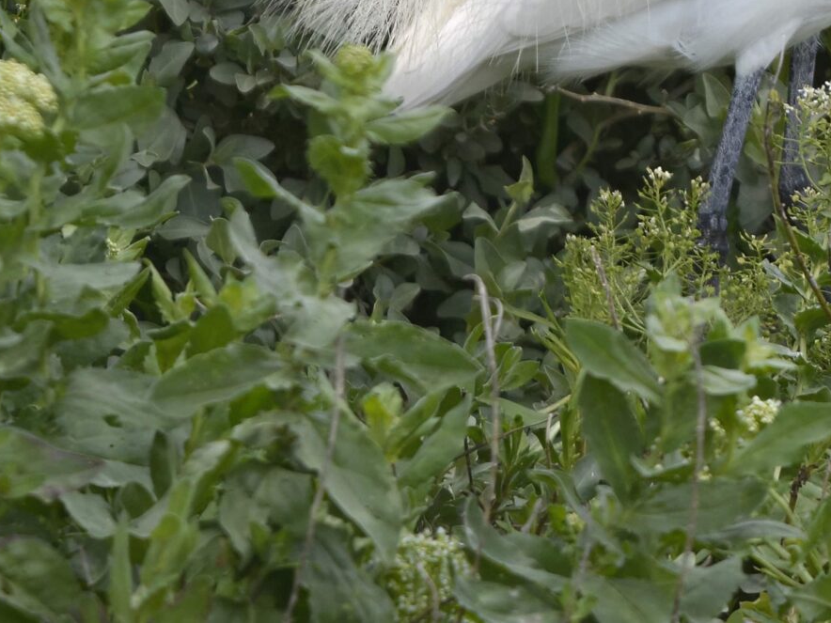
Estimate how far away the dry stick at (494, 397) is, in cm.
1144.0
